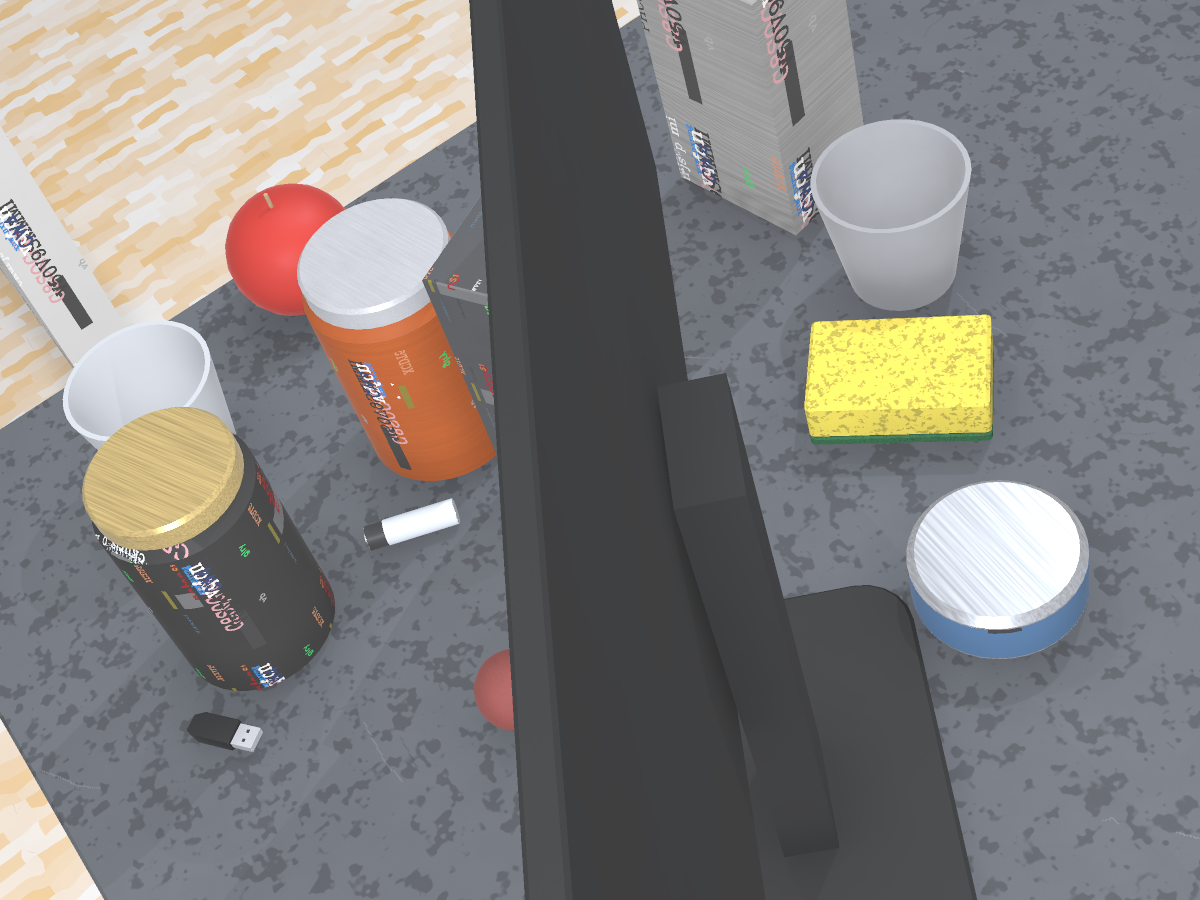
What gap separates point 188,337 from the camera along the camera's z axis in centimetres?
103.0

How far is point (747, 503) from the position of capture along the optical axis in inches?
24.85

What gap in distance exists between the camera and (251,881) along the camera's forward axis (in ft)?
2.956

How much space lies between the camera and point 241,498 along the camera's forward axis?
88.2 cm

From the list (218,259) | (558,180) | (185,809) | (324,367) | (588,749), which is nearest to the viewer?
(588,749)

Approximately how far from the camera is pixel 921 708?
0.868m

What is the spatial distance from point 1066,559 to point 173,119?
76.63 inches

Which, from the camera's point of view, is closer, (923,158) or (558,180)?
(558,180)

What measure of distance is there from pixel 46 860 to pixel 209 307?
0.941 metres

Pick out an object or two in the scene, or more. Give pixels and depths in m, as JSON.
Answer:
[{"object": "jar", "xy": [209, 547], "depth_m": 0.873}, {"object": "battery", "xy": [411, 524], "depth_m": 0.997}]

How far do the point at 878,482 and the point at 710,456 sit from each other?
1.117 feet

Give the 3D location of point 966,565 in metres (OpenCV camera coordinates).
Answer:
(0.173, 0.054, 0.881)

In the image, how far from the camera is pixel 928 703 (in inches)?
34.22

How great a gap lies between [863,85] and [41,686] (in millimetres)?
597

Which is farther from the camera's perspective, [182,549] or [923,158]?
[923,158]

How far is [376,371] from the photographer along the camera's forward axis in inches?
37.37

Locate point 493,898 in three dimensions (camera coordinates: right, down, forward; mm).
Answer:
(-49, 208, 868)

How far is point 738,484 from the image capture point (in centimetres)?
63.1
